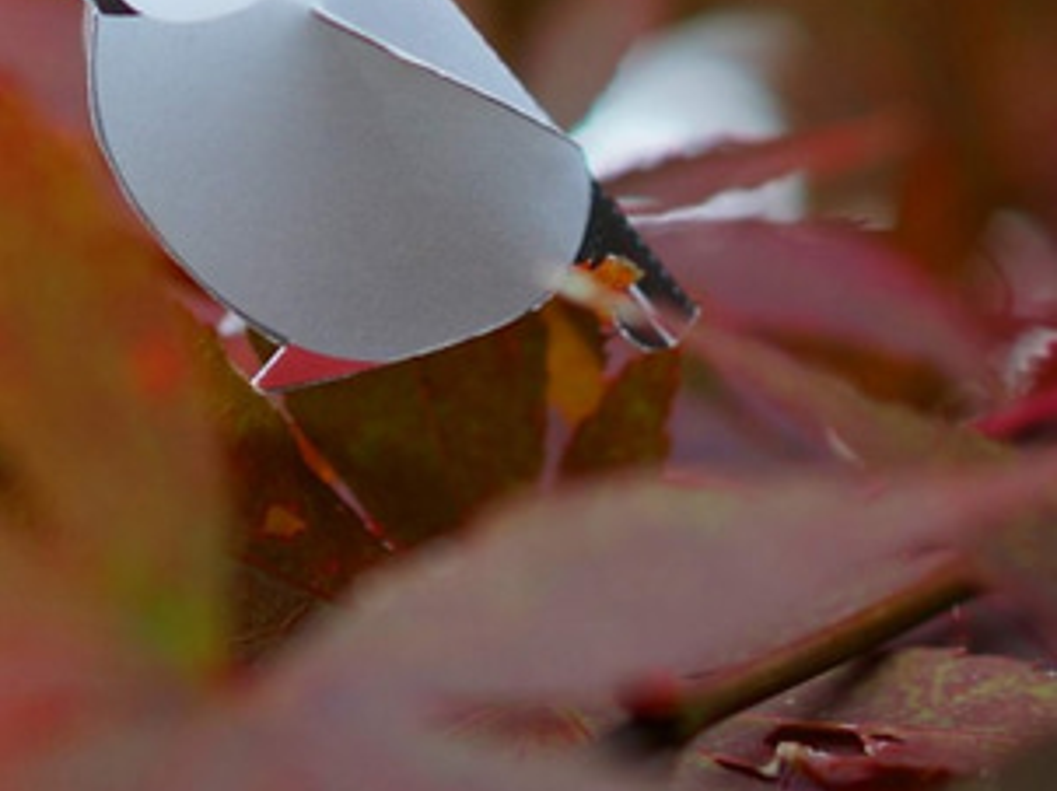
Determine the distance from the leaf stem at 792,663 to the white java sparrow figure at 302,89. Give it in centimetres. 4.1 centimetres.
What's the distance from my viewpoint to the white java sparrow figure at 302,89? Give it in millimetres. 201 millimetres.
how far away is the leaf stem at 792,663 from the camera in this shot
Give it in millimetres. 189 millimetres.
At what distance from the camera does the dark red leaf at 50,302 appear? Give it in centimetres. 17.3 centimetres.
